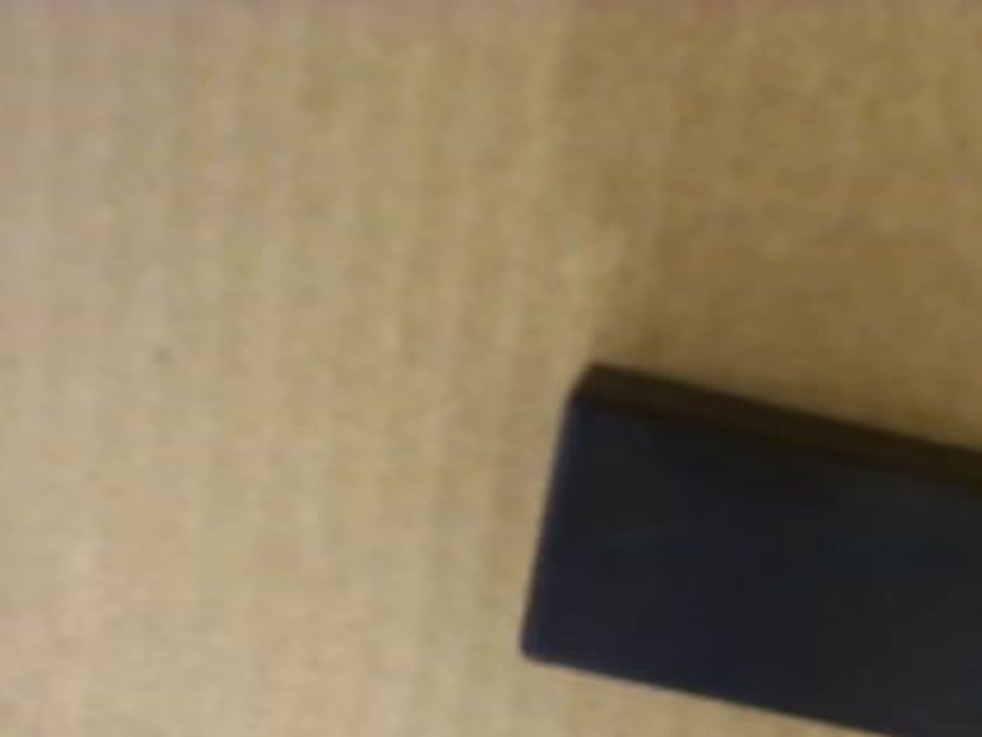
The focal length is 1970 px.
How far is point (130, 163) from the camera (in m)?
0.142
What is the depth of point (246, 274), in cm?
14.5
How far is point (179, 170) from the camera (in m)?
0.142
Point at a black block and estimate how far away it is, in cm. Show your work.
Location: (753, 555)
Endpoints: (771, 709), (834, 424)
Apparent size = sqrt((834 - 771)^2 + (709 - 424)^2) = 292 px
True size ≈ 2.1 cm
Depth = focal length * true size / apparent size = 1970 * 2.1 / 292 = 14.2 cm
